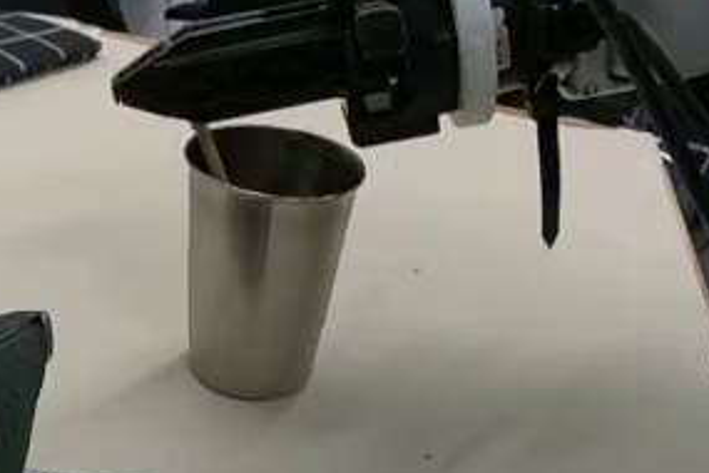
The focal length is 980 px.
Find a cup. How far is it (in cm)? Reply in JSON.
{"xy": [264, 245], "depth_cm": 31.7}
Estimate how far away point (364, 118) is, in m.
0.302
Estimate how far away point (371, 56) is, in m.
0.283
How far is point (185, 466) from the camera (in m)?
0.319
